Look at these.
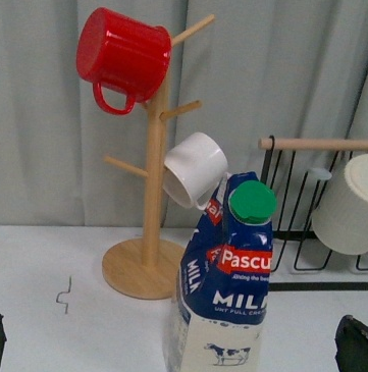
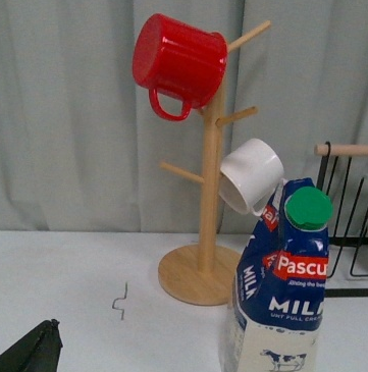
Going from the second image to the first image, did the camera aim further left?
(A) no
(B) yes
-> A
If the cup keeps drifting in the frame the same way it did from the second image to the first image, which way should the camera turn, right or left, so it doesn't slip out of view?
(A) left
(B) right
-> A
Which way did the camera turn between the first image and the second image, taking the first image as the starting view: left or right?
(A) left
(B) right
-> A
